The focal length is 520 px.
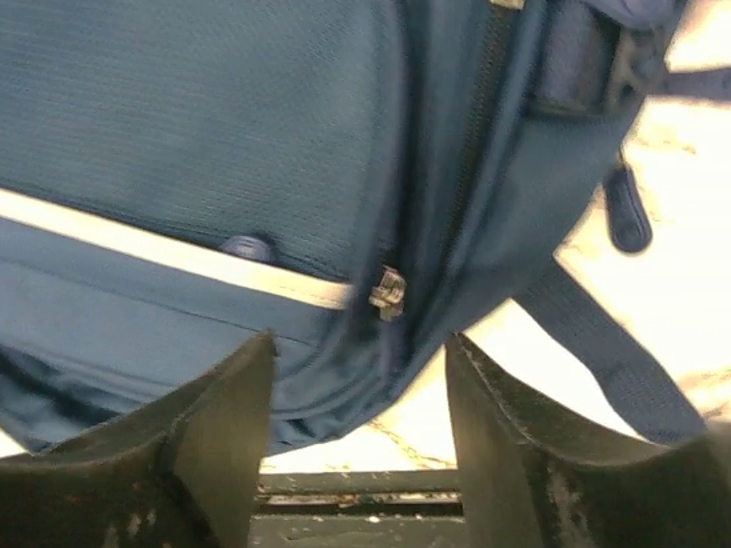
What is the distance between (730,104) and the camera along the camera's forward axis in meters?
0.154

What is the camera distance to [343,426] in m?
0.212

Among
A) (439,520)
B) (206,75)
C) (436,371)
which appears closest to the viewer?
(206,75)

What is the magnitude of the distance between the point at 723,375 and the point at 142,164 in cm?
21.3

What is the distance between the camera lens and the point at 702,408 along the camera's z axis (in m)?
0.187

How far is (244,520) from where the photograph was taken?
113mm

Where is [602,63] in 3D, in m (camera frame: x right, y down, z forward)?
(0.061, -0.055, 0.133)

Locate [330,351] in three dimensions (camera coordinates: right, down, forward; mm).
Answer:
(-12, 26, 177)

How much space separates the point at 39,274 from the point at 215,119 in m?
0.099

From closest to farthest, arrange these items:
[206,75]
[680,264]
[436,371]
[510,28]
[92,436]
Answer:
[92,436], [510,28], [206,75], [680,264], [436,371]

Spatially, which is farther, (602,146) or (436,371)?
(436,371)

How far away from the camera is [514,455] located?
0.225 feet

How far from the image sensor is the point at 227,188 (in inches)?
6.40

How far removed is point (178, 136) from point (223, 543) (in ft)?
0.387

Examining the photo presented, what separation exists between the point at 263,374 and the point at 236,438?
2.5 cm

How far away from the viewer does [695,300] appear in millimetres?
176

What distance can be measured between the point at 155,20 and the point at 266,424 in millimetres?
120

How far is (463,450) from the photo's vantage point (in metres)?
0.116

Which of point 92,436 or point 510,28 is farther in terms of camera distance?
point 510,28

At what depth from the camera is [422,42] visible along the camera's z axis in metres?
0.133

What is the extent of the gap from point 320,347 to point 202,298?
4.3 centimetres

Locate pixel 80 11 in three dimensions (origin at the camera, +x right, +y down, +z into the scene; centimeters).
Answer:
(-8.8, -8.1, 16.2)

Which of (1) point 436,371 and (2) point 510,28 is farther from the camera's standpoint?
(1) point 436,371
